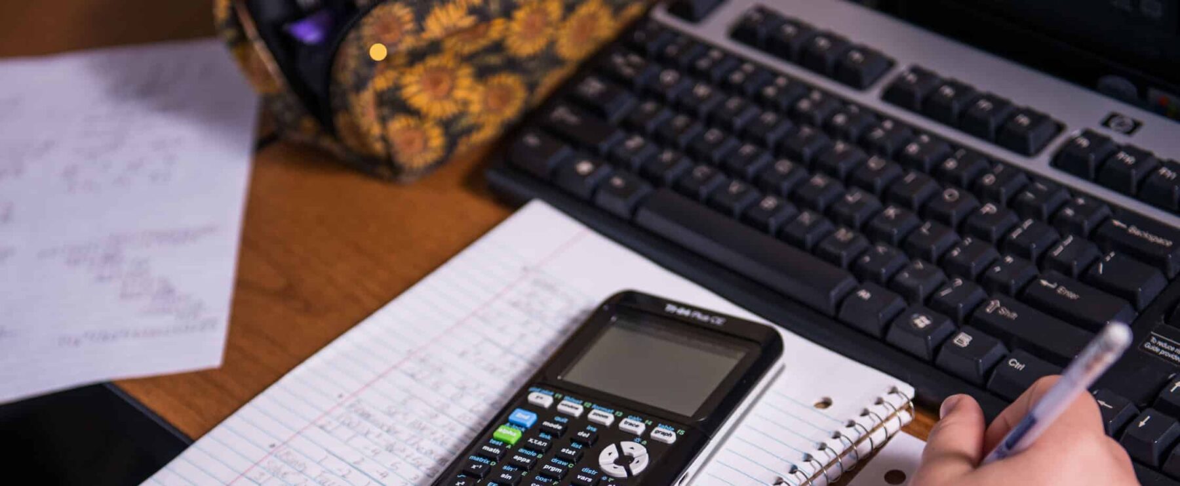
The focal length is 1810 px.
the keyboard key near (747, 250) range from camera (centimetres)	81
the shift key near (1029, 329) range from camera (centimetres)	74
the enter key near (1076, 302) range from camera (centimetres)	74
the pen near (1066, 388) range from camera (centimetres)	61
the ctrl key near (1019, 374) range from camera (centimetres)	72
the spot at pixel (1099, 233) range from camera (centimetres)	77
